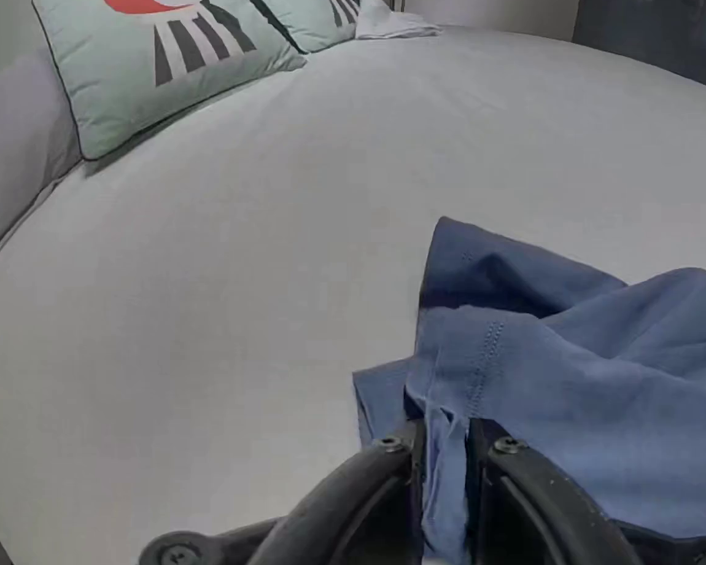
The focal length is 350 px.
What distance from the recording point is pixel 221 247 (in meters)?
0.218

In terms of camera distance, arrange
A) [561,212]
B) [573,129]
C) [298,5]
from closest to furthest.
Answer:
[561,212] → [573,129] → [298,5]

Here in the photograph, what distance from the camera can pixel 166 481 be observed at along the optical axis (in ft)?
0.399

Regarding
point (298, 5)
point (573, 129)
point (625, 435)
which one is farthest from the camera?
point (298, 5)

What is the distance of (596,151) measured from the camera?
0.839 ft

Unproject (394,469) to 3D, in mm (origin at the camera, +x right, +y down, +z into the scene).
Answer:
(9, 53, 90)

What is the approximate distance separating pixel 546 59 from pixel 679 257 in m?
0.633

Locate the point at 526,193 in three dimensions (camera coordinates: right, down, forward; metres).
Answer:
(0.119, -0.064, 0.218)

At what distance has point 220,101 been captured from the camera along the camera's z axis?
18.16 inches

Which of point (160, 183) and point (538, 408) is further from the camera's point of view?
point (160, 183)

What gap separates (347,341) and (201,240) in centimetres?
13.5

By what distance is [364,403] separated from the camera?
0.137m

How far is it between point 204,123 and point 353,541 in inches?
18.10

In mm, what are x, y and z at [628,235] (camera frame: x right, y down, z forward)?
(177, -32, 177)

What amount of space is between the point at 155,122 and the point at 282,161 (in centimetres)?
27.1

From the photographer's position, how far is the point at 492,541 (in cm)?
7.7

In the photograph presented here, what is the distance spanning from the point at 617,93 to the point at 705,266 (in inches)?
17.53

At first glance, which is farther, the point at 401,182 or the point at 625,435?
the point at 401,182

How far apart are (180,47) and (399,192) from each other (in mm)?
420

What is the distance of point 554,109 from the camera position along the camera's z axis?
335 millimetres

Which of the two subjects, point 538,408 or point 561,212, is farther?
point 561,212

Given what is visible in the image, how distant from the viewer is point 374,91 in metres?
0.400

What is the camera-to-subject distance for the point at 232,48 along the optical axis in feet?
1.439
